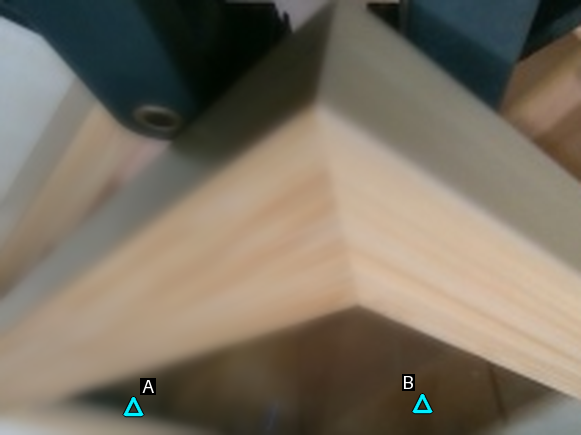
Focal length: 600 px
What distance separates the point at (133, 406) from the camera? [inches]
9.9 in
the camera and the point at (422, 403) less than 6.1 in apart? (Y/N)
N
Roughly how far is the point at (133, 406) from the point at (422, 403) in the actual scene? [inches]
5.9 in
